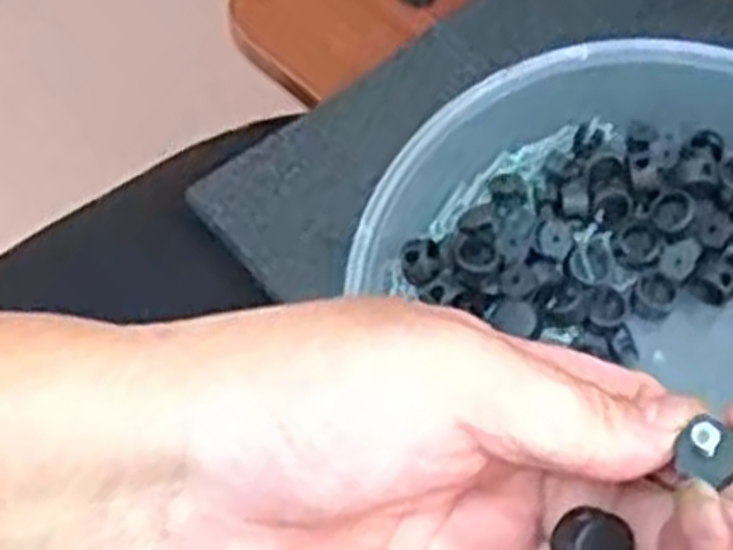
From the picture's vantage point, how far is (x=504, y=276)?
0.454 metres

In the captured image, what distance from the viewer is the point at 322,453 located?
0.229 meters

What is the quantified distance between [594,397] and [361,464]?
5.3cm

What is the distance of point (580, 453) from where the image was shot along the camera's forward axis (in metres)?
0.245

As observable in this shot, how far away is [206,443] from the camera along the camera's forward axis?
229 mm

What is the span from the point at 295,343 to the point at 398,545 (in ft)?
0.186

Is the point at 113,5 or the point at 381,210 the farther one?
the point at 113,5

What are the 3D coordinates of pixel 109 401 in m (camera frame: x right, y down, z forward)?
(-0.048, 0.024, 0.234)

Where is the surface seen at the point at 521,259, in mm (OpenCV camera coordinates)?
(58, -6, 460)

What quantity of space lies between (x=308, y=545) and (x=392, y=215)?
219 millimetres

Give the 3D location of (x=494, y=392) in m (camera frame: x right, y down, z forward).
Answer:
(0.025, 0.023, 0.238)

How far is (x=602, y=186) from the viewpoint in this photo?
47.2cm

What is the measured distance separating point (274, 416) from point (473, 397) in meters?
0.039

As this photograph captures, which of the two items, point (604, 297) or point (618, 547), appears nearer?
point (618, 547)

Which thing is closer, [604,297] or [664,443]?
[664,443]

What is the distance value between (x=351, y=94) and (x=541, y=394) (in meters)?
0.293

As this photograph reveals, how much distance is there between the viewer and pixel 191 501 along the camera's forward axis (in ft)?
0.765

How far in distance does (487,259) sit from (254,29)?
176 millimetres

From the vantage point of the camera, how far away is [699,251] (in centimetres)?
47.1

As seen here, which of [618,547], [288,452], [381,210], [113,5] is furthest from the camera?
[113,5]

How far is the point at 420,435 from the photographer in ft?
0.765

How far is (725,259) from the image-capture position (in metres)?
0.462

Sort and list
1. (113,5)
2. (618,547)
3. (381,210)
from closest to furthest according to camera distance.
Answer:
1. (618,547)
2. (381,210)
3. (113,5)
